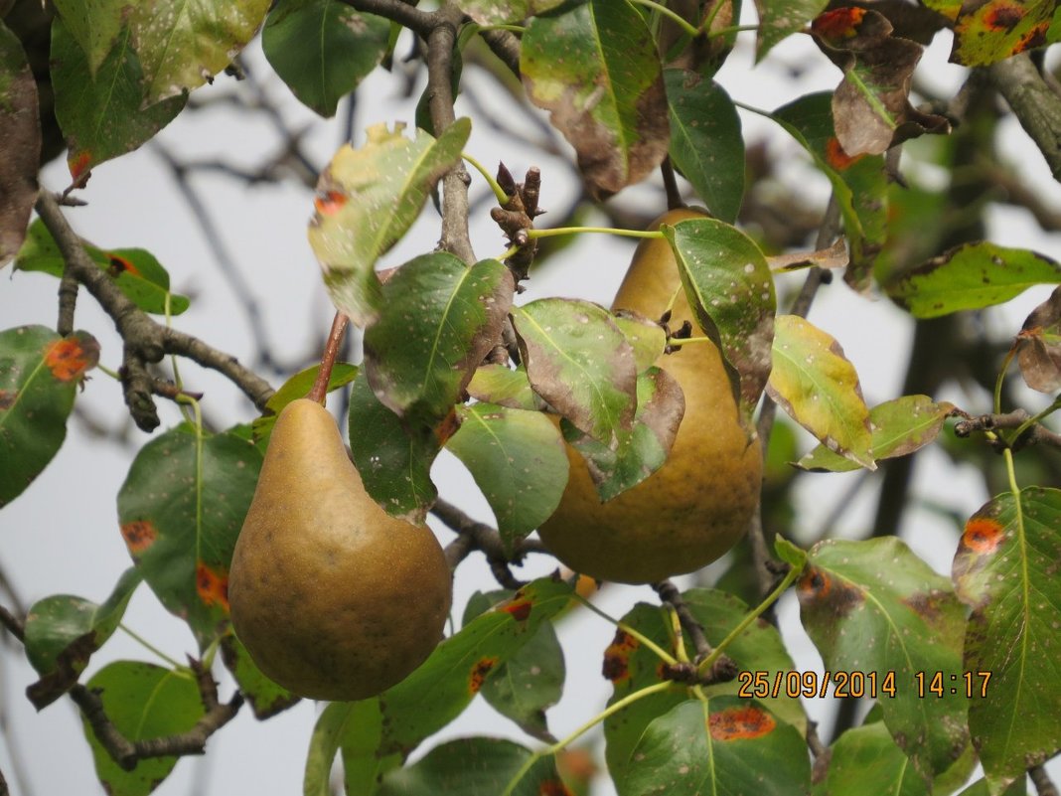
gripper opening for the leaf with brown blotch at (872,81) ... 2.9 cm
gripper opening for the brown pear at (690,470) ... 6.0 cm
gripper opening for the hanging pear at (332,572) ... 6.1 cm
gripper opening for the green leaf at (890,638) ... 4.5 cm
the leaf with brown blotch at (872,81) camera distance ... 62.3 cm
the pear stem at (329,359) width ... 0.4 cm
